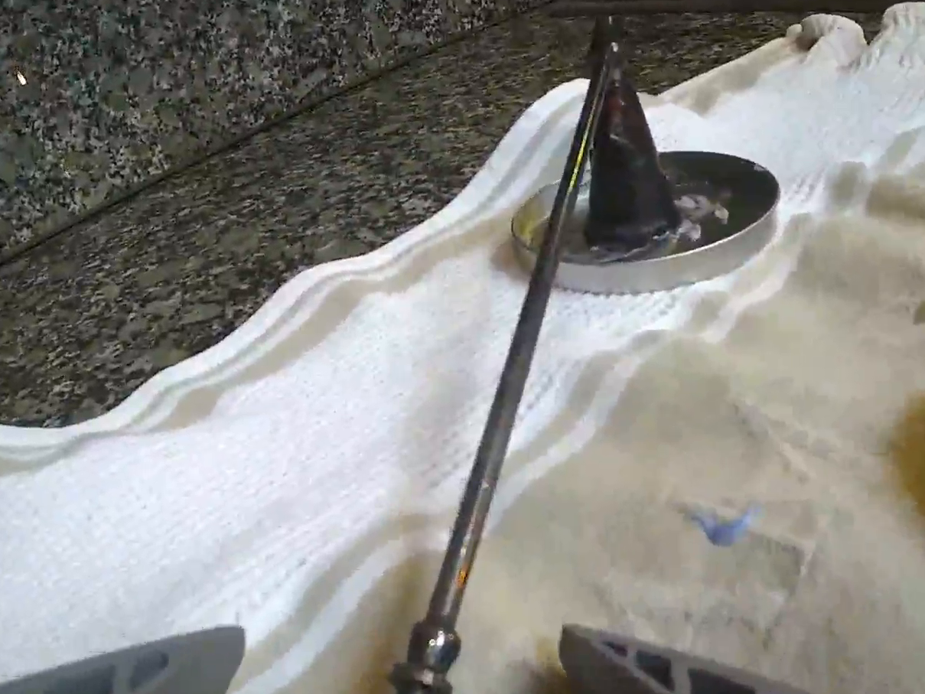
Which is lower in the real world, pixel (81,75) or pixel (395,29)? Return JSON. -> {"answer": "pixel (395,29)"}
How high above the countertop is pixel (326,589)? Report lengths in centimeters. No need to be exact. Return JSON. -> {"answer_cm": 0}
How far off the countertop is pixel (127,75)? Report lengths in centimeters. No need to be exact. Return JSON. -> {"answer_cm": 7}
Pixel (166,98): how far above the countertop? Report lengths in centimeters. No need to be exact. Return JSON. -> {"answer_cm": 5}
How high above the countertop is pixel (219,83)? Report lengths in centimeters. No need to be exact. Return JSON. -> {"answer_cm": 4}
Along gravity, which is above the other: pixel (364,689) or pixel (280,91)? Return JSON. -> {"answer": "pixel (280,91)"}
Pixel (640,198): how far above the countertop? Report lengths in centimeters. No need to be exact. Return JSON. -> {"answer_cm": 2}
